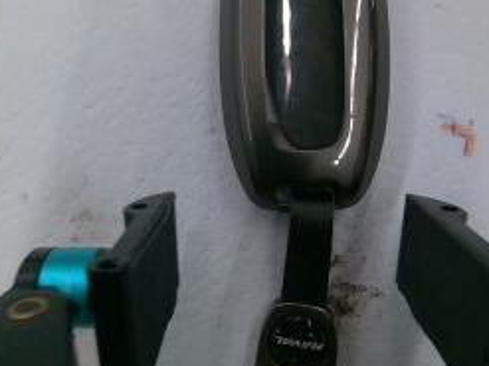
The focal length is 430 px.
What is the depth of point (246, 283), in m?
0.12
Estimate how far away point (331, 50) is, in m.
0.10
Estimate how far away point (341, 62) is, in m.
0.10
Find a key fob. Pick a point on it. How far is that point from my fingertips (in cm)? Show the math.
Where the fingertips would meet: at (284, 232), depth ≈ 11.4 cm
Key fob: at (307, 76), depth ≈ 10.1 cm
Ahead = object depth − fingertip depth = 10.1 − 11.4 = -1.3 cm
Right of the fingertips ≈ 0.5 cm
Down from the fingertips ≈ -3.8 cm
Total distance = √(ahead² + right² + down²) = √((-1.3)² + 0.5² + (-3.8)²) = 4.0 cm
